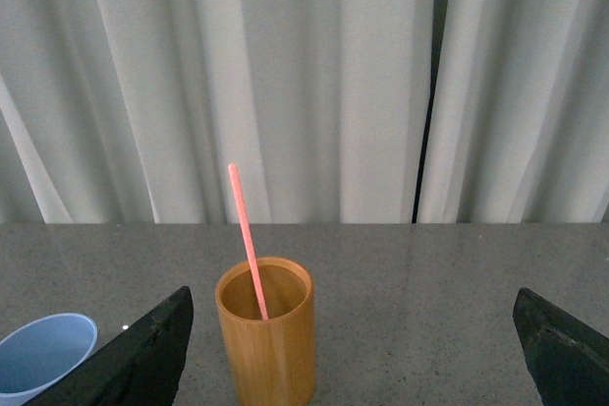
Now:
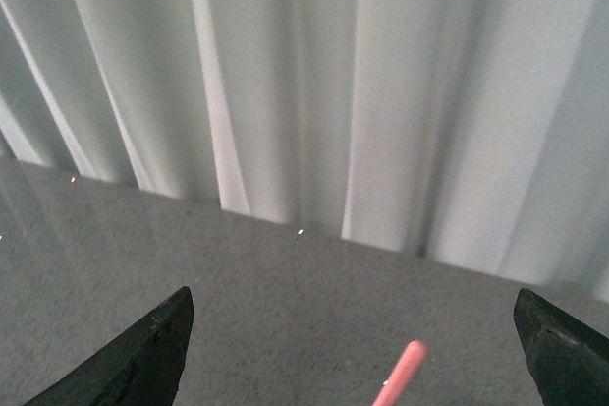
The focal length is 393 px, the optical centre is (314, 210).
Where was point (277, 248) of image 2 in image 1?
[96, 239]
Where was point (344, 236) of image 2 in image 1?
[155, 221]
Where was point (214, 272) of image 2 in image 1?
[36, 266]
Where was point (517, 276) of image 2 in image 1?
[285, 220]
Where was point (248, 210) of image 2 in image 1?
[69, 218]
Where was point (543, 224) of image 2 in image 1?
[284, 175]
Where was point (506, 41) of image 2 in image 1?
[213, 52]
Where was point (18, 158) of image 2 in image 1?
out of view
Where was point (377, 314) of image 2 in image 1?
[177, 263]
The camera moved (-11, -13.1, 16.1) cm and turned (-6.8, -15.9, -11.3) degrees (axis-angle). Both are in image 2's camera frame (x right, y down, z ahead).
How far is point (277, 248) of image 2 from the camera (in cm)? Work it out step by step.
Same point in image 1: (96, 239)
Lens distortion: small
Corrected for the turn = (96, 239) rotated by (6.8, 15.9, 11.3) degrees = (224, 163)
Parallax in y = 163 − 248 = -85 px
Pixels from centre = 163 − 210 = -47 px
Depth = (focal length × move down − pixels from centre × move ahead) / parallax = (393 × (-13.1) − (-47) × 16.1) / (-85) = (-5148.3 − (-756.7)) / (-85) = -4391.6 / (-85) = 51.7 cm
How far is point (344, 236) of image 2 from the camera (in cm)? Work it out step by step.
Same point in image 1: (155, 221)
Lens distortion: small
Corrected for the turn = (155, 221) rotated by (6.8, 15.9, 11.3) degrees = (276, 156)
Parallax in y = 156 − 236 = -80 px
Pixels from centre = 156 − 210 = -54 px
Depth = (focal length × move down − pixels from centre × move ahead) / parallax = (393 × (-13.1) − (-54) × 16.1) / (-80) = (-5148.3 − (-869.4)) / (-80) = -4278.9 / (-80) = 53.5 cm
